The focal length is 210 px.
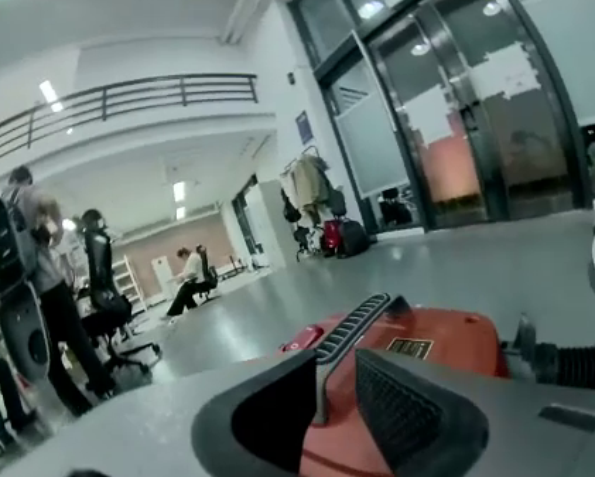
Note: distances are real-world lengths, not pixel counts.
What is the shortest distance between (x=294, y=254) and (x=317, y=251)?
939 millimetres

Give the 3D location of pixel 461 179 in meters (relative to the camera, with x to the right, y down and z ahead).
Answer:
(1.668, -0.644, 1.766)

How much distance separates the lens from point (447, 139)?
175.1cm

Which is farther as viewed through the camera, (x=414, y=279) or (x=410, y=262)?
(x=410, y=262)

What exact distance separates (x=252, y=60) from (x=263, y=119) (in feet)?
5.209

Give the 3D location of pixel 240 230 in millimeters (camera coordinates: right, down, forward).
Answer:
(-2190, -331, 8293)

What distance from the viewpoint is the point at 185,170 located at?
477.3cm

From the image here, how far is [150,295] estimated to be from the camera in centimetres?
723.1

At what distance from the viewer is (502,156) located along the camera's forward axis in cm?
134.8

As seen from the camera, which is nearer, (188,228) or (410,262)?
(410,262)

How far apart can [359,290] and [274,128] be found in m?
3.461

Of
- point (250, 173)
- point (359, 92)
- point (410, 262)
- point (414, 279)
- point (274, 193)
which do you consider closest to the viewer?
point (414, 279)

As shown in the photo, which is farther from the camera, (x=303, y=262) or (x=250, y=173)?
(x=250, y=173)

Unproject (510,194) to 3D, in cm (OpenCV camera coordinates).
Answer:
(196.5, -44.5, 137.6)

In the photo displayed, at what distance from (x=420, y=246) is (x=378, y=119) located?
1.721 m

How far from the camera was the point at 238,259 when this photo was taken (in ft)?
28.309

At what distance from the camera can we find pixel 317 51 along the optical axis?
2882mm

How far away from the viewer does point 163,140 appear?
113.11 inches

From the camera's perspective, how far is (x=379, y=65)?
2.069m

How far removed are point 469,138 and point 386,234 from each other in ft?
5.292

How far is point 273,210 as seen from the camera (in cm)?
408.2

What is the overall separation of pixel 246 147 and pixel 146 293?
648.8 cm

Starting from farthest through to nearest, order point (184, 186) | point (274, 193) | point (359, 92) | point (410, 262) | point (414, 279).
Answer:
point (184, 186) → point (274, 193) → point (359, 92) → point (410, 262) → point (414, 279)
